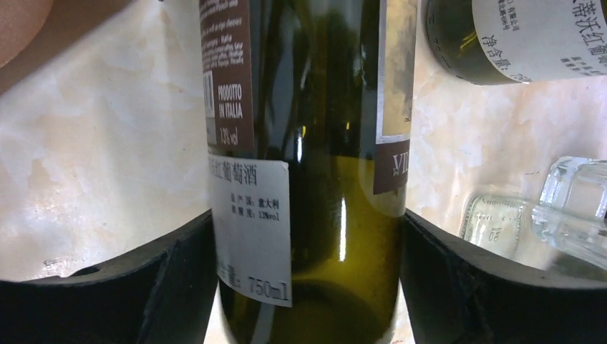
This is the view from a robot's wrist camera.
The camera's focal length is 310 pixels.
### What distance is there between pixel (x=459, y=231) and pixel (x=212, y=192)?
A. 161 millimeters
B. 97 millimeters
A

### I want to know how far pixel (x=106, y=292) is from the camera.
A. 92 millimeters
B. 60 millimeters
B

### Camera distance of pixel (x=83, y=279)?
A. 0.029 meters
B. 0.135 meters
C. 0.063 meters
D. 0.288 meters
C

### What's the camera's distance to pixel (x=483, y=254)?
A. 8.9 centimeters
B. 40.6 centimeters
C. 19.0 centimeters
A

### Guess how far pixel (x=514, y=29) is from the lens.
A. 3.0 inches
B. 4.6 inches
B

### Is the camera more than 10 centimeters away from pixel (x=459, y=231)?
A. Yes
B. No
A

